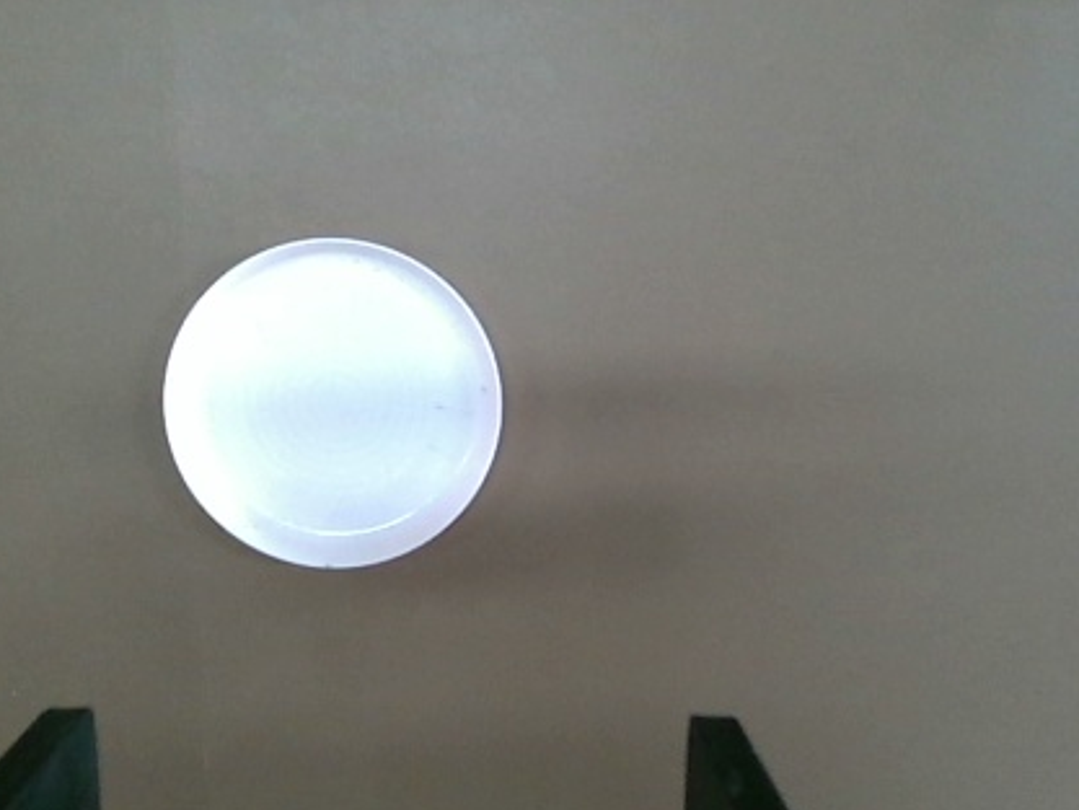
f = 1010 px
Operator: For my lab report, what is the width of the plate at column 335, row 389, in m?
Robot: 0.186m
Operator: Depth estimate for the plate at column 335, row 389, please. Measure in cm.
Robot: 56.5cm
